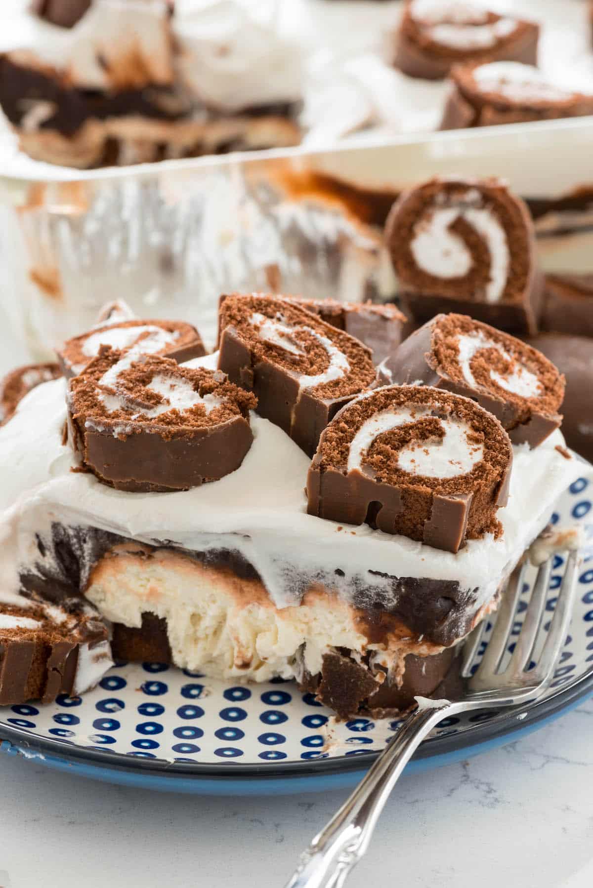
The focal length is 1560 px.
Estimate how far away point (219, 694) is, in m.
0.34
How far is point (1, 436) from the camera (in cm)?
35.9
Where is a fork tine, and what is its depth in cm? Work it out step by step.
Position in the image: (558, 622)
Edge pixels: (542, 680), (577, 552)
Apparent size = sqrt((577 - 542)^2 + (680 - 552)^2) = 133 px
Actual size ≈ 2.9 cm
Depth = focal length * actual size / apparent size = 1560 * 2.9 / 133 = 34.0 cm
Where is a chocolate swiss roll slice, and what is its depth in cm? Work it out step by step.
Position in the image: (413, 467)
Edge pixels: (314, 460), (509, 472)
Apparent size = sqrt((509 - 314)^2 + (472 - 460)^2) = 195 px
Actual size ≈ 4.0 cm
Depth = focal length * actual size / apparent size = 1560 * 4.0 / 195 = 32.0 cm
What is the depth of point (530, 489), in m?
0.34
